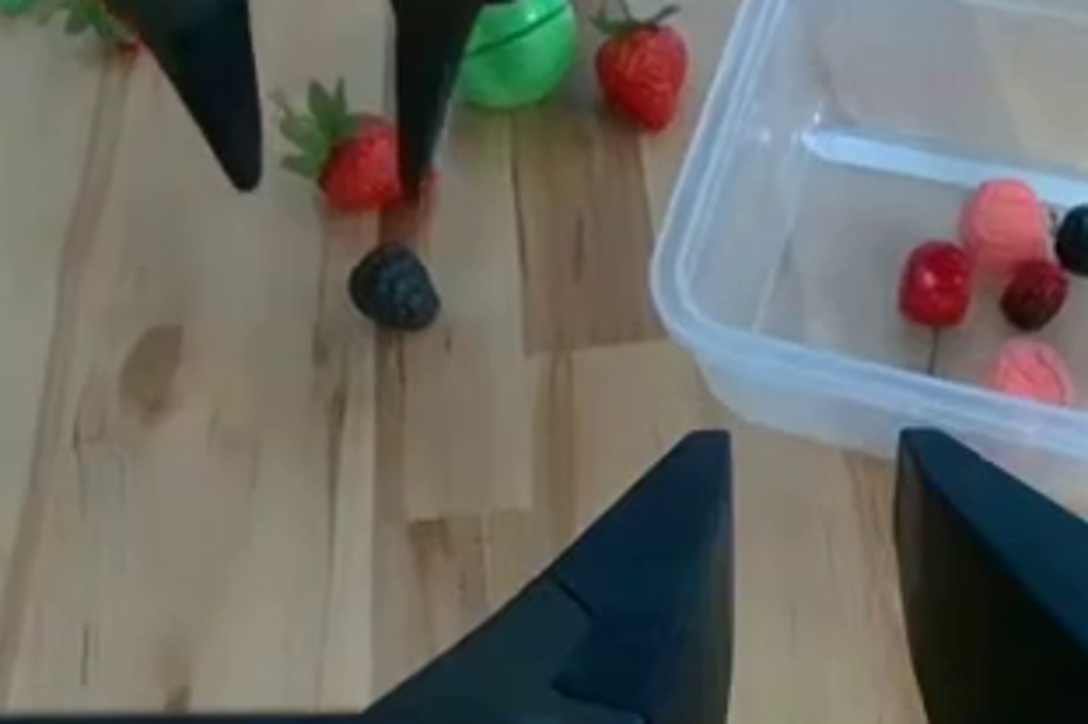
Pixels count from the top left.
If a scanner swept across the photo starting from its left edge, which would it reach first, the pink ball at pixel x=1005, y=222 or the strawberry at pixel x=641, y=64?
the strawberry
To retreat from the pink ball, should a gripper at the image's centre head right or left in the picture?
left
